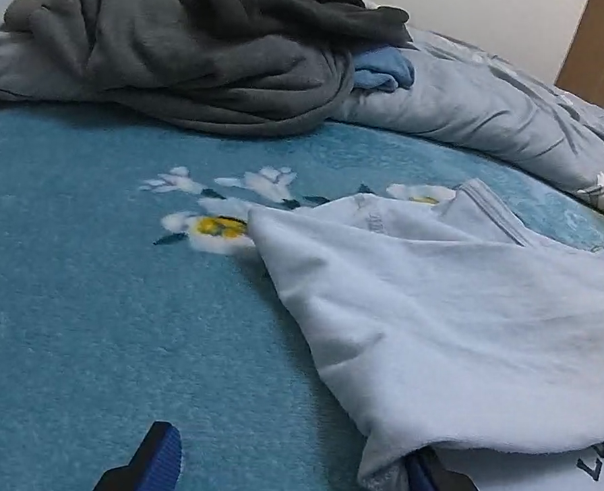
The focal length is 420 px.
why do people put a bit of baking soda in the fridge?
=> it helps soak up bad smells from the food in there.
Say the depth of the spot at [416, 109]. In mm, please.
=> 343mm
quick q: the teal blanket seen at [5, 317] under 100mm from the cam? Reply YES or NO.
=> NO
How do the spot at [138, 337] and the spot at [460, 424] compare, which is closer to the camera?
=> The spot at [460, 424]
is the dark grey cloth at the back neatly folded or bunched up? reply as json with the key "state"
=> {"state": "bunched up"}
Compared with the spot at [272, 434], is the point seen at [477, 317] farther from the camera? Reply YES or NO.
=> YES
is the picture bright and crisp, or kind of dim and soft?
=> it's a bit dim and soft, with muted indoor lighting.
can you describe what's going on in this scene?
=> a pale, light-coloured garment is lying on a teal fuzzy surface with a white and yellow flower pattern, and the gripper's tips show at the bottom edge. behind it there's a bunched-up dark grey cloth, a bit of blue fabric and some rumpled light grey bedding. a plain pale wall is visible in the background.
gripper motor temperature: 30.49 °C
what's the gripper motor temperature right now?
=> the gripper motor is at 30.49 °C.
